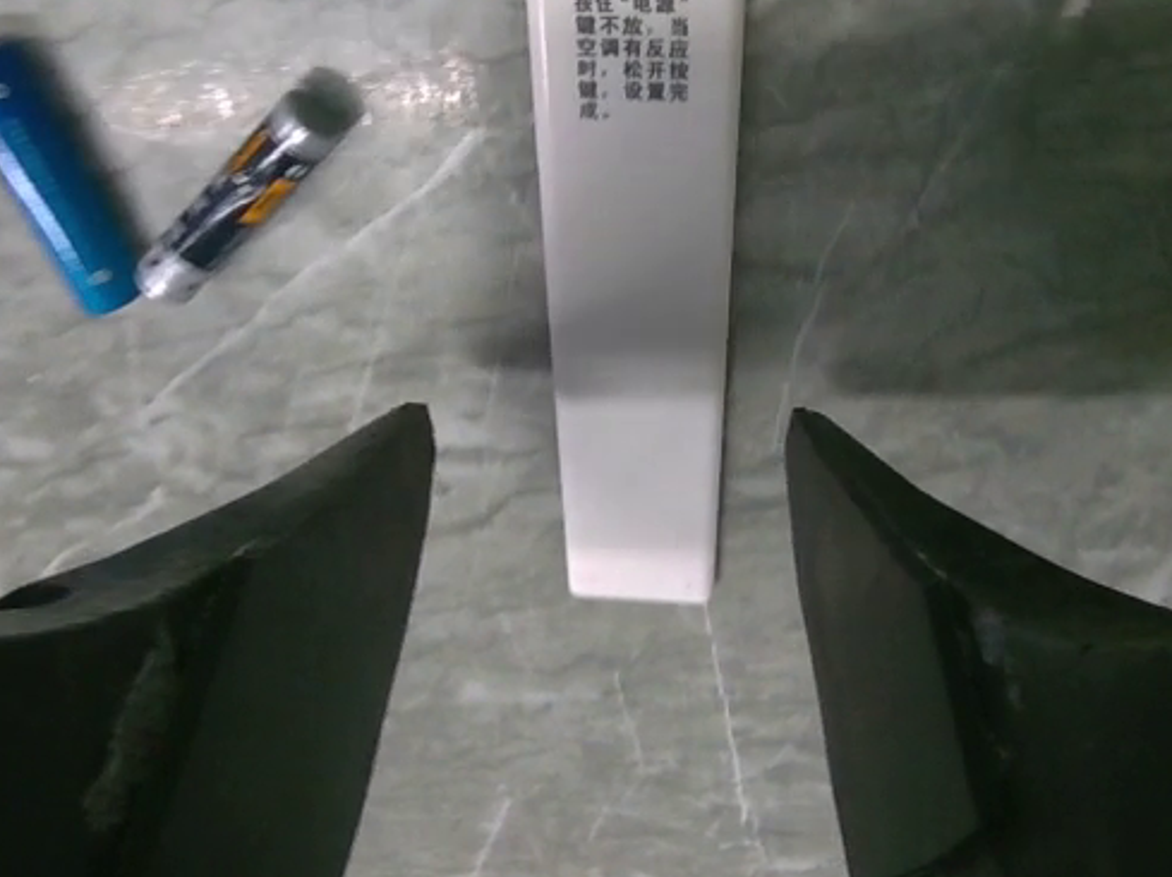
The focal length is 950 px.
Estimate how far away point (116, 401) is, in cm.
17.5
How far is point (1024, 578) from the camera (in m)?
0.081
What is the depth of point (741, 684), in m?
0.206
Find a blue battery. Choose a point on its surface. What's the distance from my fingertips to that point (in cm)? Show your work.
Where the fingertips would meet: pixel (604, 430), depth ≈ 14.9 cm
Blue battery: pixel (5, 85), depth ≈ 13.4 cm
Ahead = object depth − fingertip depth = 13.4 − 14.9 = -1.5 cm
Right of the fingertips ≈ -8.6 cm
Down from the fingertips ≈ -5.1 cm
Distance = √(ahead² + right² + down²) = √((-1.5)² + (-8.6)² + (-5.1)²) = 10.1 cm
